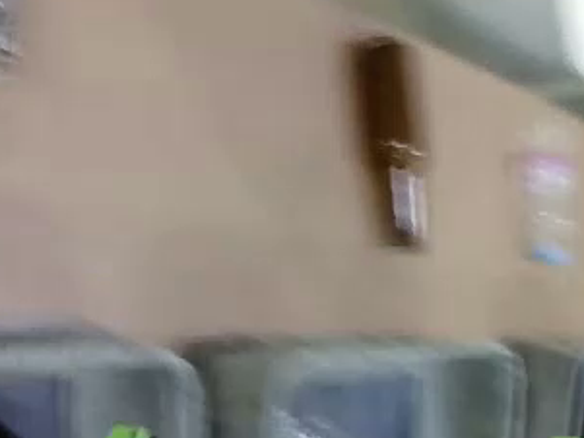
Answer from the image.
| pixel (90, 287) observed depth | 45.9cm. |
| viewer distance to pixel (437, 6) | 250.5cm. |
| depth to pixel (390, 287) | 65.3cm. |
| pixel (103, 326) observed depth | 46.2cm. |
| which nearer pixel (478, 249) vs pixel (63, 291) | Pixel (63, 291). |
